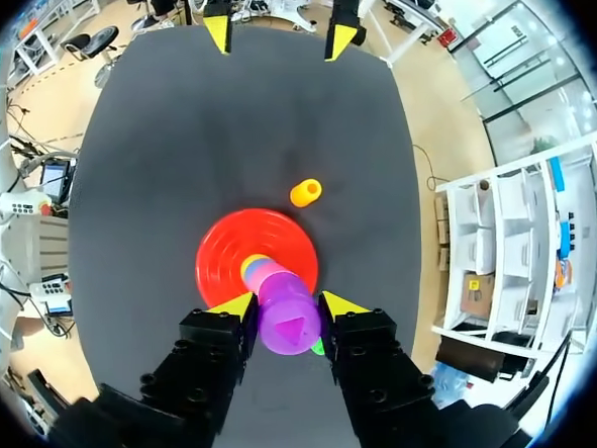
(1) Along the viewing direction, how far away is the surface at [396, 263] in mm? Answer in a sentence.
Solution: Judging by eye, the surface at [396, 263] is 368 mm from the camera.
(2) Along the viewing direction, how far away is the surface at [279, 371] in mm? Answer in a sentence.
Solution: Judging by eye, the surface at [279, 371] is 293 mm from the camera.
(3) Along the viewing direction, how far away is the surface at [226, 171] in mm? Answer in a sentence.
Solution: Judging by eye, the surface at [226, 171] is 296 mm from the camera.
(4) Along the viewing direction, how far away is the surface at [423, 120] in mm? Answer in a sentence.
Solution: Judging by eye, the surface at [423, 120] is 1483 mm from the camera.
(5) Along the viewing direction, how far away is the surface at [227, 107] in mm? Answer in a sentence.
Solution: Judging by eye, the surface at [227, 107] is 302 mm from the camera.
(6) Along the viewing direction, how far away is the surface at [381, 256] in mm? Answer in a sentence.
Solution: Judging by eye, the surface at [381, 256] is 359 mm from the camera.
